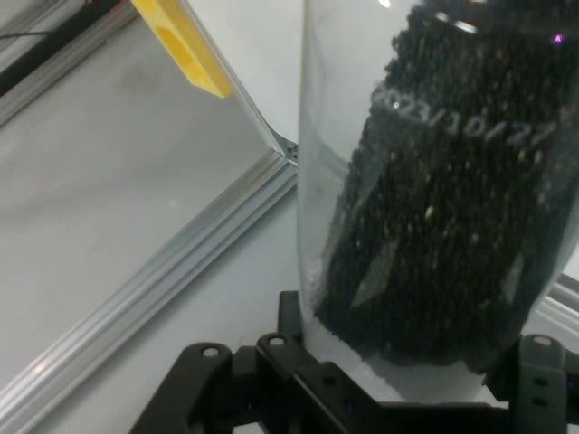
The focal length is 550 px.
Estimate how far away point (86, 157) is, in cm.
126.8
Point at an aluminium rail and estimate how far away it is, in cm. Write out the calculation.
Location: (181, 262)
Edges: (128, 280), (157, 311)
Apparent size = sqrt((157 - 128)^2 + (311 - 280)^2) = 42 px
True size ≈ 6.8 cm
Distance from the camera = focal length * true size / apparent size = 550 * 6.8 / 42 = 89.0 cm
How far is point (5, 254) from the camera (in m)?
1.11
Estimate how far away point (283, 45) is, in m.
0.54
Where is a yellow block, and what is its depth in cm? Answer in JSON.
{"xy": [186, 45], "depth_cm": 83.4}
